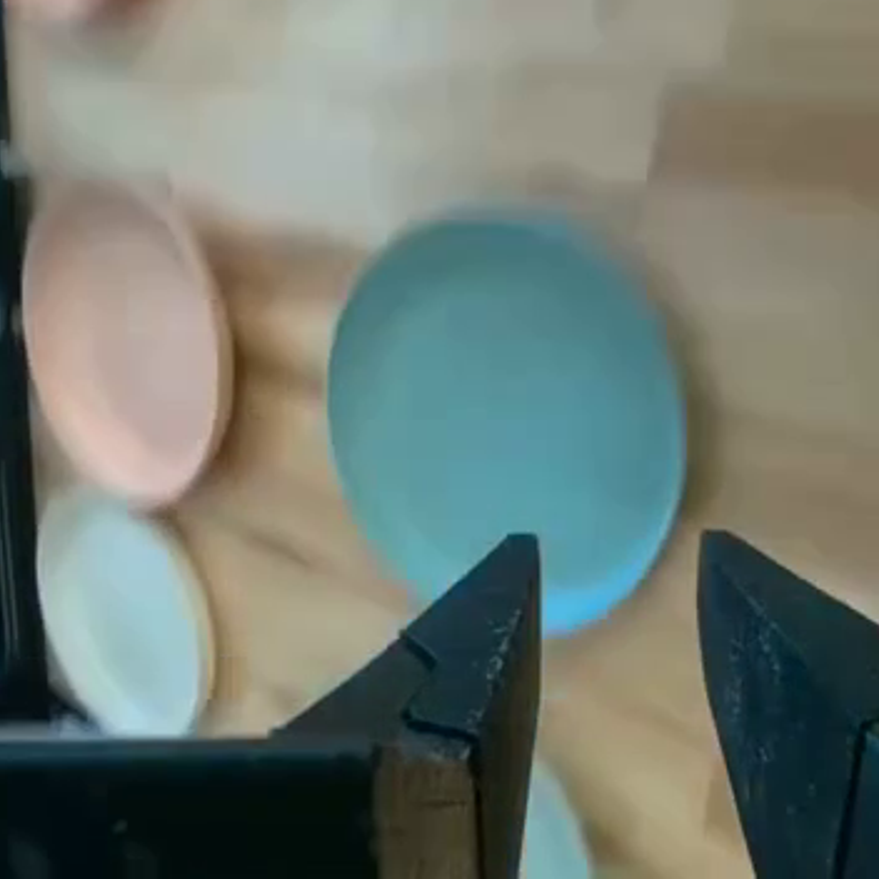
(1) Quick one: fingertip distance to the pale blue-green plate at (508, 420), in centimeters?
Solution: 26.1 cm.
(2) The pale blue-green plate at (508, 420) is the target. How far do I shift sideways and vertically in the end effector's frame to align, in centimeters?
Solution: 2.5 cm to the left and 6.9 cm down.
